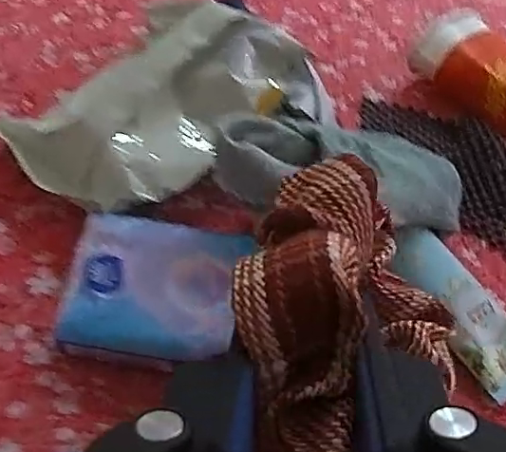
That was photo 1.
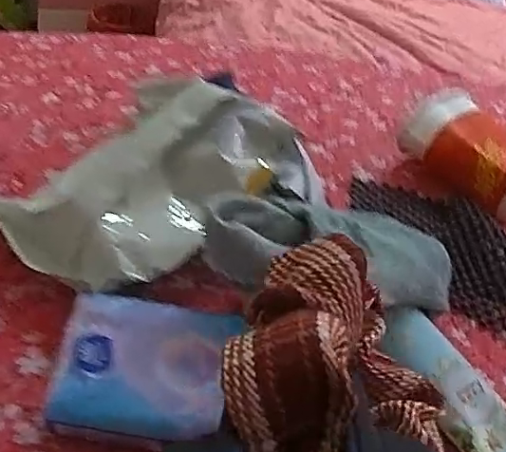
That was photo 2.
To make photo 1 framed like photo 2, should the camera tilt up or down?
up
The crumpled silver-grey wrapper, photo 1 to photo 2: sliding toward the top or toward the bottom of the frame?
toward the bottom
